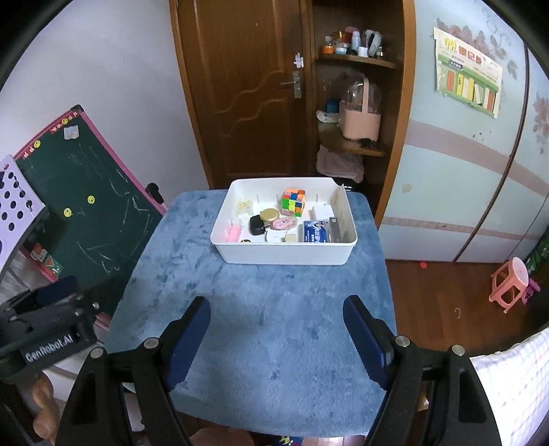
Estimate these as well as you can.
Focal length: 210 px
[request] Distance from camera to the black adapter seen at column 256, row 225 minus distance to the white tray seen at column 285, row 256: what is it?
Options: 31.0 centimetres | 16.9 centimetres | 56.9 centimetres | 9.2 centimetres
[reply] 9.2 centimetres
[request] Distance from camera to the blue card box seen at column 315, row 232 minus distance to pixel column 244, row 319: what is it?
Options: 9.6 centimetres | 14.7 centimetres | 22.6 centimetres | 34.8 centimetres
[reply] 9.6 centimetres
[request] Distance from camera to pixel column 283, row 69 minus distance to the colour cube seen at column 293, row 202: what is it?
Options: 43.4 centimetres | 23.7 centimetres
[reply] 43.4 centimetres
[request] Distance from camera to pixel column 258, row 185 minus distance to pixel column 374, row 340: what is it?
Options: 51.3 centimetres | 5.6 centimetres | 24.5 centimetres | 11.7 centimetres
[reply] 51.3 centimetres
